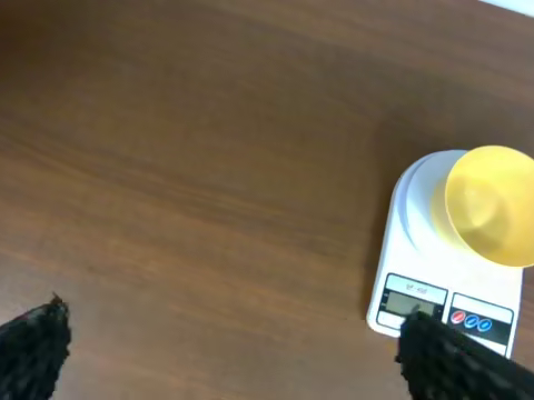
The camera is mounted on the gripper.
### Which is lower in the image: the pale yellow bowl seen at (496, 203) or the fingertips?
The fingertips.

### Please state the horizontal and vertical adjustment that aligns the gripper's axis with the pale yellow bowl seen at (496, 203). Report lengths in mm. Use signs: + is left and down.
[-276, 101]

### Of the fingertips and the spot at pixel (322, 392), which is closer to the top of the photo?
The fingertips.

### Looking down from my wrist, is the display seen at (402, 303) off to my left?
No.

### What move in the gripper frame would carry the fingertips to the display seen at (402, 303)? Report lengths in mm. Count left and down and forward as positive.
[-169, 190, 220]

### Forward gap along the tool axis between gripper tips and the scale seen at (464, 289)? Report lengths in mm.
230

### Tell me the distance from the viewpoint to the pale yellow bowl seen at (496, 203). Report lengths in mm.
386

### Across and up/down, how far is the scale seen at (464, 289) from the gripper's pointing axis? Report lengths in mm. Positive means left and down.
[-238, 180]

